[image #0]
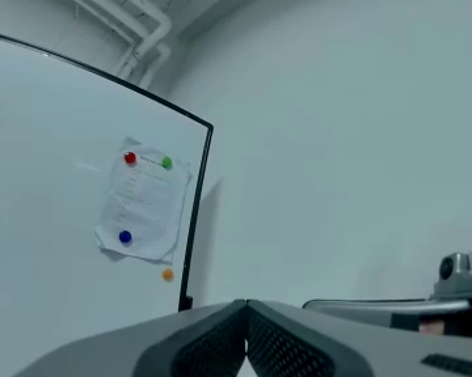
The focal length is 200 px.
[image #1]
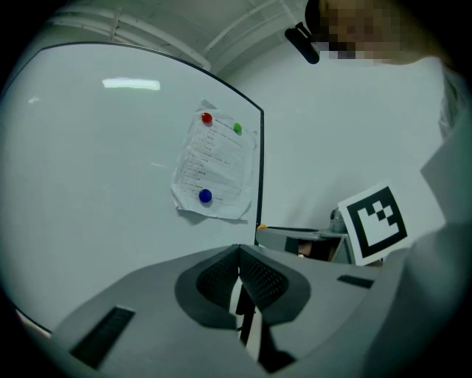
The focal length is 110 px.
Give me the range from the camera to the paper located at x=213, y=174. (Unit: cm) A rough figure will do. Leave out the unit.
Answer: 26
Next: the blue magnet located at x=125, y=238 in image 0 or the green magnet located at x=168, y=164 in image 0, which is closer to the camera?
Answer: blue magnet
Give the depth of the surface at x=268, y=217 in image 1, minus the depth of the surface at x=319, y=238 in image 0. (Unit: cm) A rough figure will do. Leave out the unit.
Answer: -12
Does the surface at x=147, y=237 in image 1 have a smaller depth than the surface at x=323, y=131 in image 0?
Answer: yes
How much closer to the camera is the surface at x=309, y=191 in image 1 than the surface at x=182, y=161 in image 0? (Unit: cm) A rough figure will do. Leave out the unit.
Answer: 18
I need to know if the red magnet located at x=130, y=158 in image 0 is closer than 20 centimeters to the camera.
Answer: no
